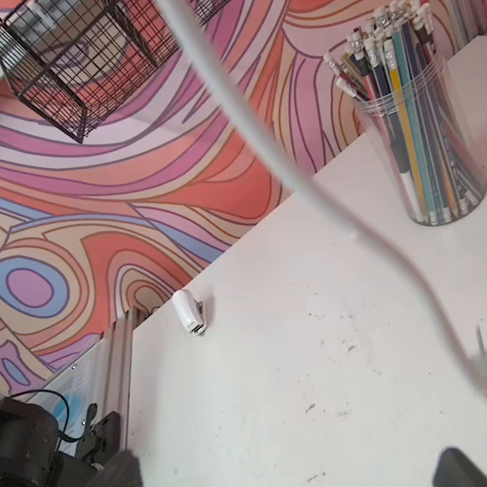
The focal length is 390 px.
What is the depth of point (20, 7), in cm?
44.4
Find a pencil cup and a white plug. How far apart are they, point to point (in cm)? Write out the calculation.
Pencil cup: pixel (418, 121), depth ~ 33.8 cm
White plug: pixel (190, 309), depth ~ 52.3 cm
Gap across the image ~ 30.2 cm
Depth gap = 52.3 - 33.8 = 18.5 cm
Distance = sqrt(gap across the image**2 + depth gap**2) = sqrt(30.2**2 + 18.5**2) = 35.4 cm
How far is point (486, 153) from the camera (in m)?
0.430
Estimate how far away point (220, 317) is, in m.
0.529
